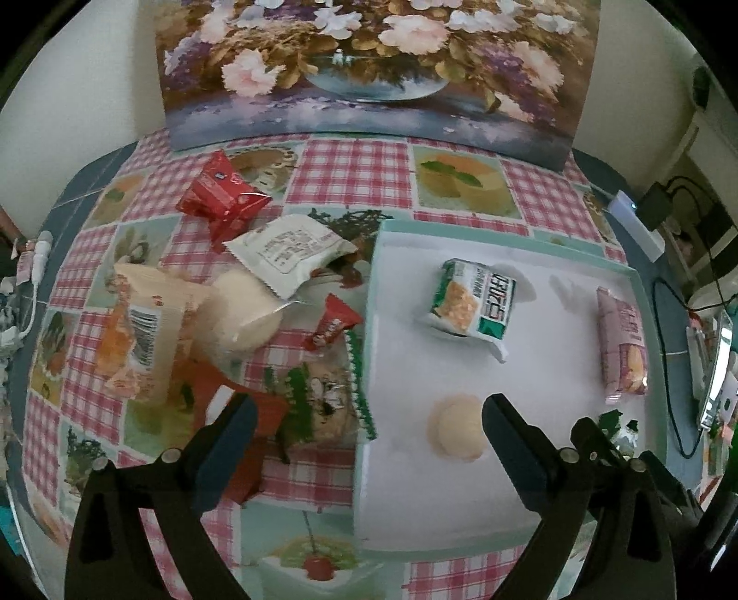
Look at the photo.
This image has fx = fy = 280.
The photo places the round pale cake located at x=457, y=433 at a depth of 172 mm.
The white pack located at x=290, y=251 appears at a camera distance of 183 mm.
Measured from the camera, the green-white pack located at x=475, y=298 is 181 mm away.
